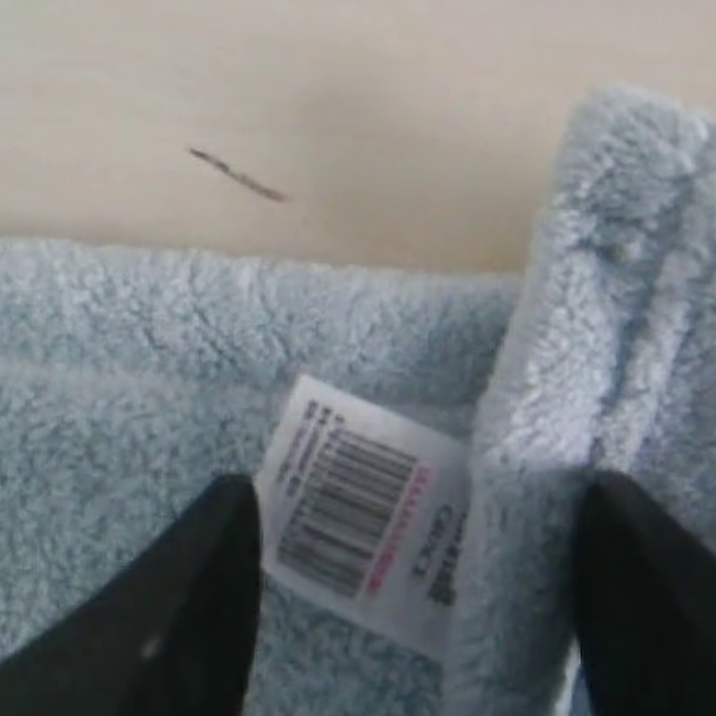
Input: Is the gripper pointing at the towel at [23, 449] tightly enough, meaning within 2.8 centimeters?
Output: Nope.
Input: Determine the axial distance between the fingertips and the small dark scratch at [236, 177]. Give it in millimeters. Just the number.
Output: 41
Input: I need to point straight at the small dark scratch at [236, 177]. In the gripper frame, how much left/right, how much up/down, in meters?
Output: left 0.029; up 0.040
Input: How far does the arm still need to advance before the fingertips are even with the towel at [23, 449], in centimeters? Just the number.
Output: 2.2
